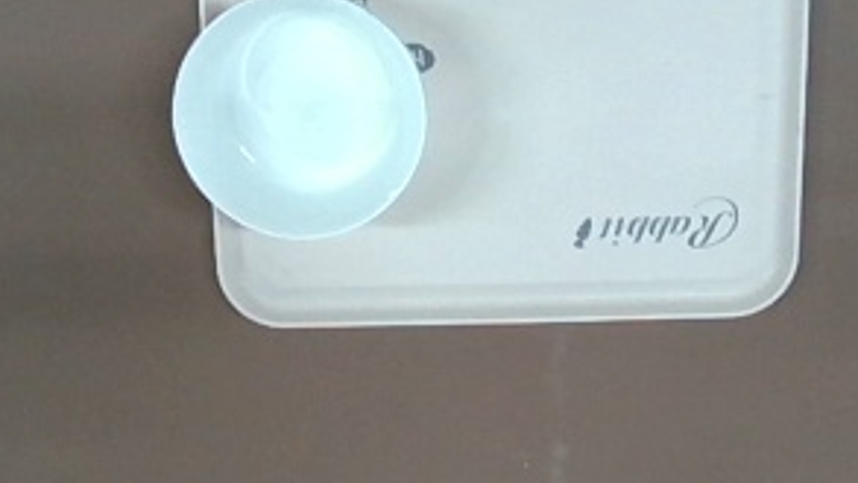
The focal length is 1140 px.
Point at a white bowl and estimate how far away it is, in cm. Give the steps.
Location: (297, 106)
Edges: (174, 115), (426, 115)
Size in the image = 426 − 174 = 252 px
Physical size ≈ 12.0 cm
Distance = focal length × physical size ÷ size in the image = 1140 × 12.0 ÷ 252 = 54.3 cm
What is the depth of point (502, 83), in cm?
58.6
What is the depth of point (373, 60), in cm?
55.6
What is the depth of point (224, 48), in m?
0.55
